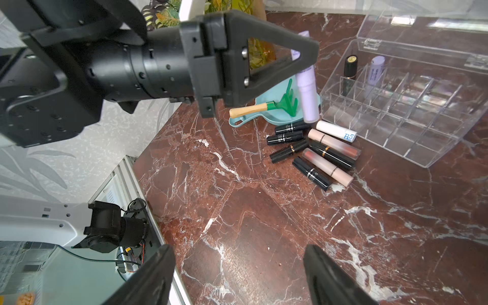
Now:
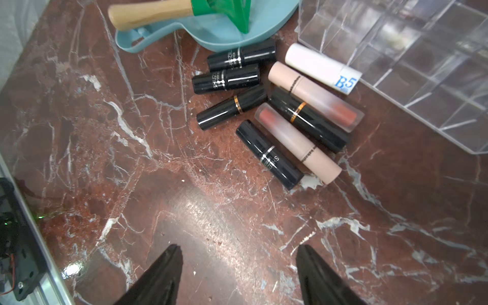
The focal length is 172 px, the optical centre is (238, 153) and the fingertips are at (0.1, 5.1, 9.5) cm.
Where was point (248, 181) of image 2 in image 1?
[300, 190]
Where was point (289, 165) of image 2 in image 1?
[324, 177]
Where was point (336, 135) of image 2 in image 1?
[348, 161]
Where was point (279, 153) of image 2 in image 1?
[318, 172]
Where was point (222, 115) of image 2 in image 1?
[284, 155]
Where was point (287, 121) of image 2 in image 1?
[320, 156]
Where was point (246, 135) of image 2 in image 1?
[298, 163]
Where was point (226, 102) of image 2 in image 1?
[286, 148]
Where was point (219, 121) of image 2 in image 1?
[281, 158]
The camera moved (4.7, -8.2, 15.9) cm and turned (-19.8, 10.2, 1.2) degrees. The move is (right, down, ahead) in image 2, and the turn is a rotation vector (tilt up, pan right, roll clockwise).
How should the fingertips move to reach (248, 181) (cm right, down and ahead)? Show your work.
Same point in image 1: (300, 190)
Lens distortion: small
Without the rotation = (300, 190) rotated by (19.8, -10.2, -1.2) degrees = (266, 128)
Parallax in y = 128 − 181 = -53 px
Pixels from centre = 128 − 153 = -25 px
Depth = (focal length × move down − pixels from centre × move ahead) / parallax = (172 × (-8.2) − (-25) × 15.9) / (-53) = (-1410.4 − (-397.5)) / (-53) = -1012.9 / (-53) = 19.1 cm
Right of the camera ≈ 1.1 cm
Down from the camera ≈ 2.9 cm
From the fingertips = (right, down, depth) − fingertips = (1.1, 2.9, 19.1) − (0.1, 5.1, 9.5) = (1.0, -2.2, 9.6) cm
Would closing now pinch that exact spot? no
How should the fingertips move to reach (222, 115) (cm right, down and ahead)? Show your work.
Same point in image 1: (284, 155)
Lens distortion: small
Without the rotation = (284, 155) rotated by (19.8, -10.2, -1.2) degrees = (253, 93)
Parallax in x = 253 − 222 = 31 px
Pixels from centre = 253 − 238 = 15 px
Depth = (focal length × move right − pixels from centre × move ahead) / parallax = (172 × 4.7 − 15 × 15.9) / 31 = (808.4 − 238.5) / 31 = 569.9 / 31 = 18.4 cm
Right of the camera ≈ -1.7 cm
Down from the camera ≈ -3.8 cm
From the fingertips = (right, down, depth) − fingertips = (-1.7, -3.8, 18.4) − (0.1, 5.1, 9.5) = (-1.8, -8.9, 8.9) cm
Would closing now pinch that exact spot? no
